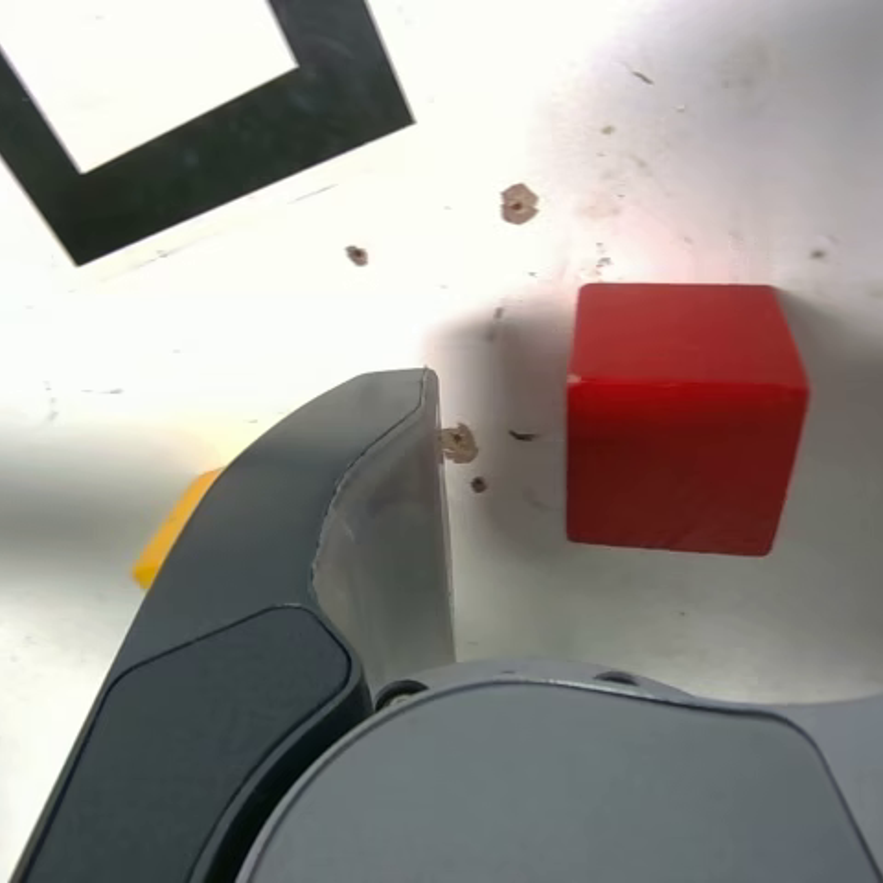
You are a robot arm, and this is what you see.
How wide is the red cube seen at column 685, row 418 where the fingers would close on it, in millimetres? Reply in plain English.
To fit around the red cube seen at column 685, row 418, the fingers should spread 39 mm.
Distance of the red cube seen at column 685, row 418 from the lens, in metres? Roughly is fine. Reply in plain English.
The distance between the lens and the red cube seen at column 685, row 418 is 0.12 m.
